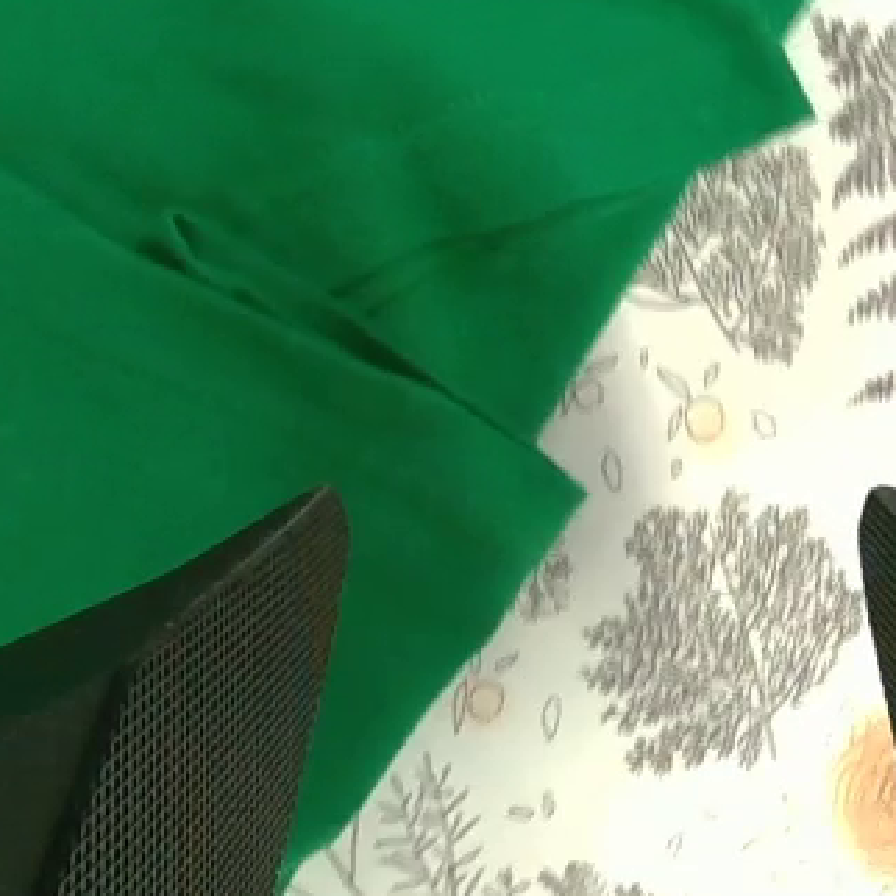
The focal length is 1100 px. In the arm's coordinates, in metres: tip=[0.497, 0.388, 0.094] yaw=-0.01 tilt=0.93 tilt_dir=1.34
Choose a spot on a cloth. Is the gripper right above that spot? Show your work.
Cloth: pixel (129, 204)
Where the gripper would land: (517, 482)
Offset right in the picture ≈ -0.066 m
Offset up in the picture ≈ 0.048 m
Picture right, in the arm's axes = (cos(yaw), sin(yaw)) = (cos(-0.01), sin(-0.01)) = (1.000, -0.010)
Picture up, in the arm's axes = (-sin(yaw), cos(yaw)) = (0.010, 1.000)
Move = offset right · picture right + offset up · picture up = -0.066 · (1.000, -0.010) + 0.048 · (0.010, 1.000) = (-0.066, 0.049) m
New position = tip + move = (0.497, 0.388) + (-0.066, 0.049) = (0.431, 0.437) m
Distance to move = √((-0.066)² + 0.049²) = 0.082 m
Lined up (within 0.02 m)? 0.082 ≥ 0.02, so no
